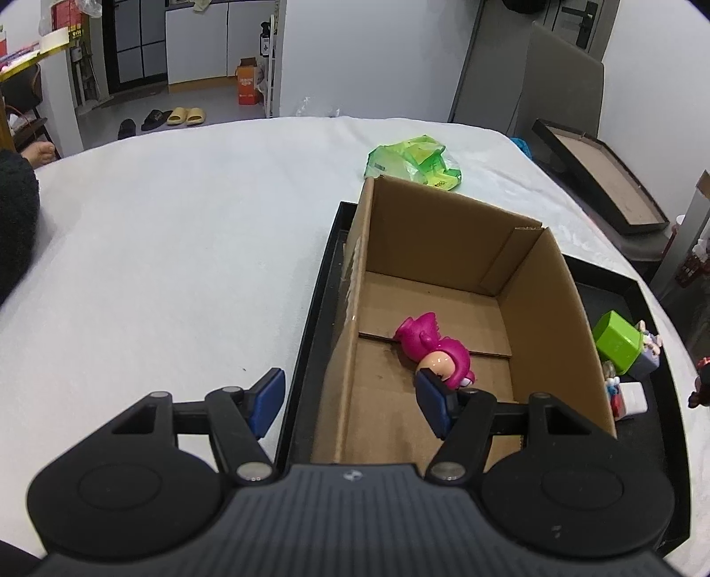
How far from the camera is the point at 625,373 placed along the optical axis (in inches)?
10.47

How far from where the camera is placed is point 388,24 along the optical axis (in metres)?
1.100

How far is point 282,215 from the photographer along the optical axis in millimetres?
356

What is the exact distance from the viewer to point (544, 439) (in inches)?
2.52

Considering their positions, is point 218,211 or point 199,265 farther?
point 218,211

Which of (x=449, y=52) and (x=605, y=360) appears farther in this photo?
(x=449, y=52)

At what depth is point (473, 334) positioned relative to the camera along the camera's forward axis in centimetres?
25.9

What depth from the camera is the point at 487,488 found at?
2.04 inches

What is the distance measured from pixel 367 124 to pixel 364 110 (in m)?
1.046

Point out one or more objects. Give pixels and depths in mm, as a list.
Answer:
- green plastic packet (412, 161): 383 mm
- white cloth-covered table (177, 244): 308 mm
- open cardboard box (550, 284): 215 mm
- black tray (310, 337): 235 mm

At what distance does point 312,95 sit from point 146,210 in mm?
1264

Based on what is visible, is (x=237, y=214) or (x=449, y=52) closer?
(x=237, y=214)

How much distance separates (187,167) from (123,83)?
3.036 metres

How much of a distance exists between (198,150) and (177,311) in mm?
320

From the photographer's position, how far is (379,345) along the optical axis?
241 millimetres

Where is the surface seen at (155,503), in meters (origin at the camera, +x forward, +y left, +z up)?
(0.044, 0.036, -0.038)

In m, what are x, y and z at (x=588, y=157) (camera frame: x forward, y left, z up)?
(0.655, -0.634, 0.368)

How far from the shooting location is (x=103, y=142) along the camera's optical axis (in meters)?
1.389
